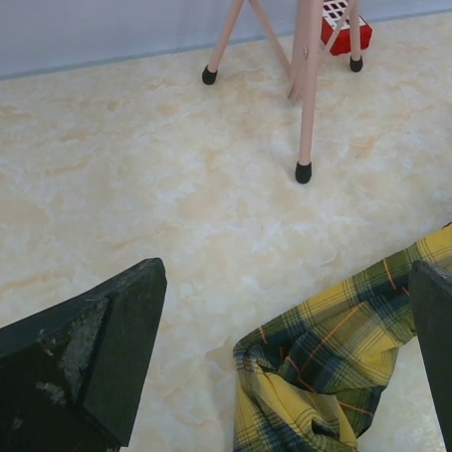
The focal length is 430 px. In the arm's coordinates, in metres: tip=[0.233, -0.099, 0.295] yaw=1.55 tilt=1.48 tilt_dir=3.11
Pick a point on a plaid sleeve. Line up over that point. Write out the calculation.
Plaid sleeve: at (316, 359)
Spot straight below the gripper: (268, 397)
Offset right in the image: about 0.042 m
Offset up in the image: about 0.042 m
Image right, in the arm's axes = (cos(yaw), sin(yaw)) = (cos(1.55), sin(1.55)) = (0.021, 1.000)
Image up, in the arm's axes = (-sin(yaw), cos(yaw)) = (-1.000, 0.021)
Move = offset right * image right + offset up * image up = 0.042 * (0.021, 1.000) + 0.042 * (-1.000, 0.021) = (-0.041, 0.043) m
Goal = tip + move = (0.233, -0.099) + (-0.041, 0.043) = (0.192, -0.056) m
Length of the move = sqrt((-0.041)^2 + 0.043^2) = 0.059 m
Already lined up (within 0.02 m)? 0.059 >= 0.02, so no
